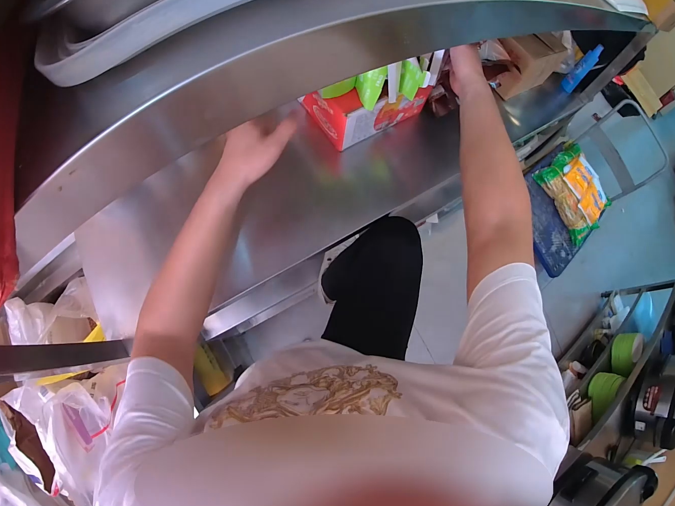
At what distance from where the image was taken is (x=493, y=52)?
508mm

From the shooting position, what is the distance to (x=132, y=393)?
246 millimetres

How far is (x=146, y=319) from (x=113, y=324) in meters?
0.254

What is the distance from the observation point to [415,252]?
55.2 cm

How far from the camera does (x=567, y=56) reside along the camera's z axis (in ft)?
2.032

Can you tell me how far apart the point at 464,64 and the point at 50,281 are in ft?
4.283

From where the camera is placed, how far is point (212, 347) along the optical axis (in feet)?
4.327

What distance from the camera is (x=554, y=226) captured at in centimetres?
156.0

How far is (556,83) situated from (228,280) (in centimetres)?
115.6

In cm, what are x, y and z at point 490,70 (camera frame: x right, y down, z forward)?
(33.6, -39.0, 52.5)

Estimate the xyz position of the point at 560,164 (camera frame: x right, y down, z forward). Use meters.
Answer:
(1.474, -0.574, 1.597)

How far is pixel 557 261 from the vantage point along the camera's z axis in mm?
1556

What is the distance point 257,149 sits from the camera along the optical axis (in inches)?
13.58

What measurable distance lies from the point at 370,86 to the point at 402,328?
0.445m

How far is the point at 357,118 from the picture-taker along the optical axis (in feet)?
1.603

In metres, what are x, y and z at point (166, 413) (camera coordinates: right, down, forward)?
(-0.170, 0.164, 0.248)
